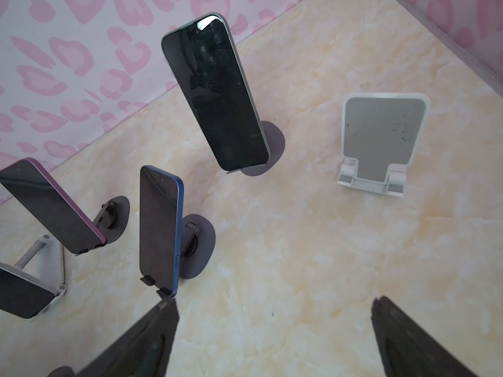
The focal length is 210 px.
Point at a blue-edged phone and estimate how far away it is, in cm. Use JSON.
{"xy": [162, 187], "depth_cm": 24.2}
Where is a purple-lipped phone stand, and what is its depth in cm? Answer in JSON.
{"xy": [275, 138], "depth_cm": 31.6}
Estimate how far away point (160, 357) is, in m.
0.082
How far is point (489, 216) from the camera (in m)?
0.200
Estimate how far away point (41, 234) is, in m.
0.457
